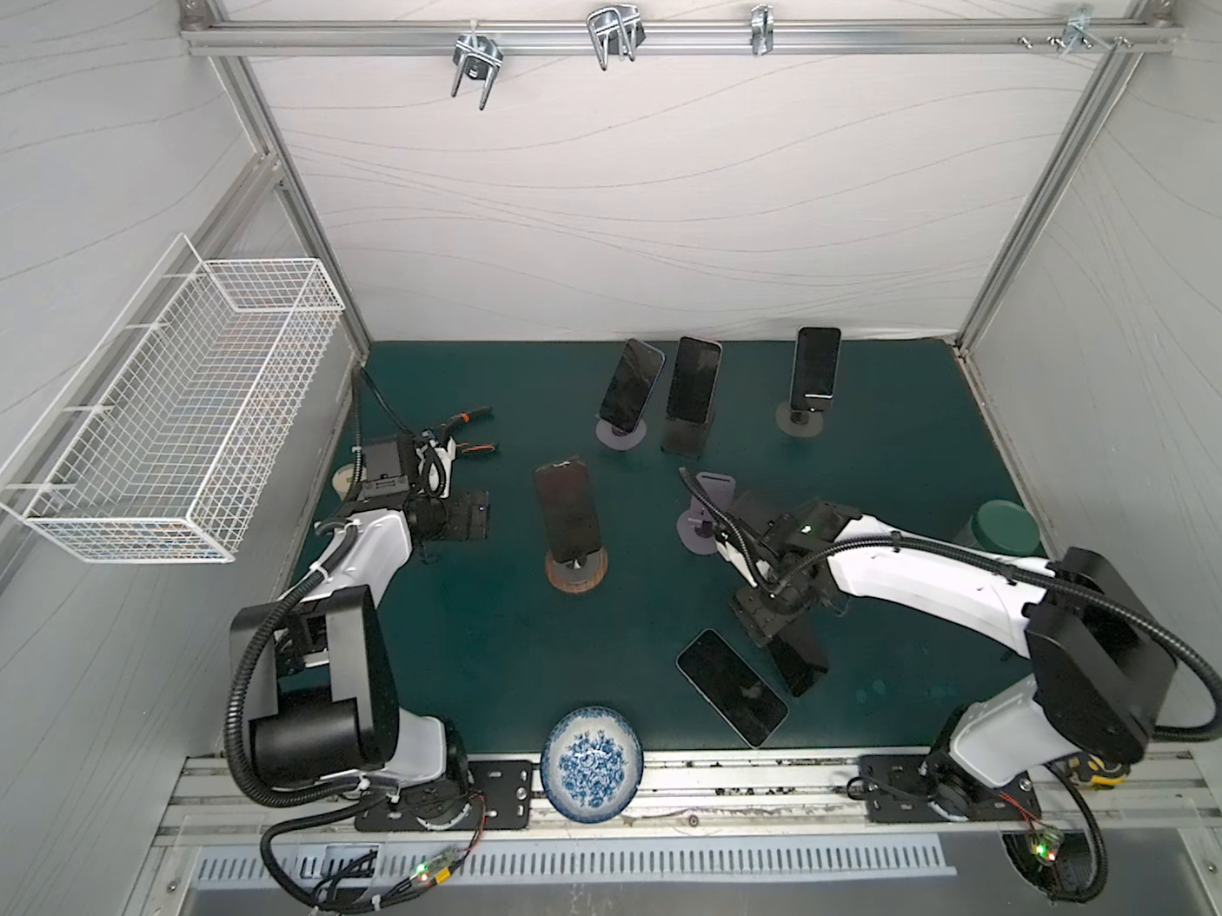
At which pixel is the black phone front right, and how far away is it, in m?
(706, 659), 0.849 m
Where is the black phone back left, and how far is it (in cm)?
(638, 372), 101.1 cm
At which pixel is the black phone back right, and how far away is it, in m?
(813, 341), 1.034 m
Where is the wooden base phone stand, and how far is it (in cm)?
(582, 575), 93.0 cm
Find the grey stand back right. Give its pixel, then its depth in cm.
(796, 422), 112.9 cm
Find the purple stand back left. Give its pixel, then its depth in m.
(613, 437), 1.106 m
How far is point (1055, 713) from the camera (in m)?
0.48
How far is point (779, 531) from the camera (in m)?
0.69
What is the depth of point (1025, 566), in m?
0.49
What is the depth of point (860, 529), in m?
0.60
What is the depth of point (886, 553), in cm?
56.7
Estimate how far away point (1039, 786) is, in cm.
77.6
